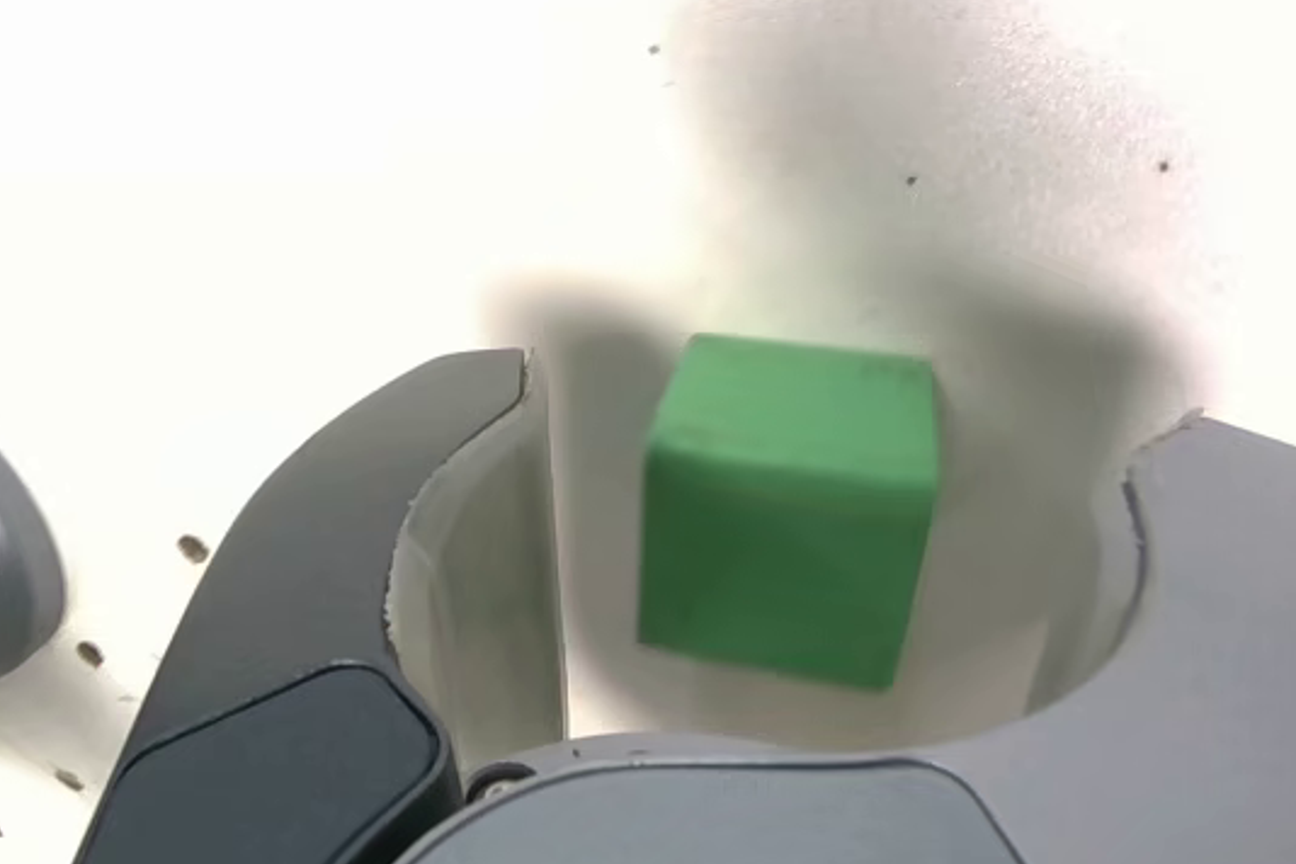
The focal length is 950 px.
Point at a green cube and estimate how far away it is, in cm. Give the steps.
Pixel: (789, 510)
Endpoints: (645, 478), (929, 533)
Span in pixels = √((929 − 645)² + (533 − 478)²) = 289 px
Actual span ≈ 3.8 cm
Distance from the camera = focal length × actual span ÷ span in pixels = 950 × 3.8 ÷ 289 = 12.5 cm
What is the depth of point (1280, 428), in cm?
14.6
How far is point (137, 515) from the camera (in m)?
0.241
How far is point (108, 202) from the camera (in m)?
0.196
